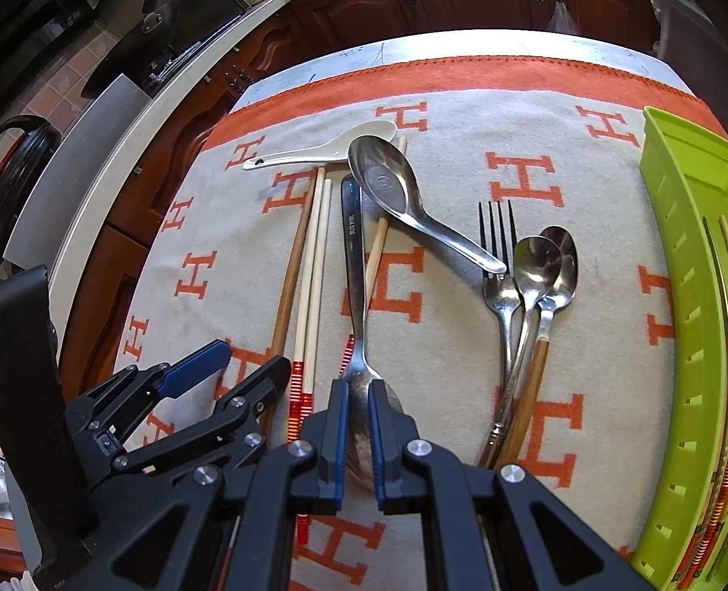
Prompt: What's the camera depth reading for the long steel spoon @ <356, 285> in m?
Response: 0.171 m

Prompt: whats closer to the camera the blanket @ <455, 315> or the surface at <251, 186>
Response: The blanket @ <455, 315>

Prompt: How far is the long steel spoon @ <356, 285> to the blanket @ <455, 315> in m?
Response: 0.058 m

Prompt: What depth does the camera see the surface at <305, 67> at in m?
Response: 0.349 m

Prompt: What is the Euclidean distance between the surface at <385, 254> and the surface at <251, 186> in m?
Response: 0.160 m

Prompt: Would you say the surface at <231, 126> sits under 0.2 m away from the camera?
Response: No

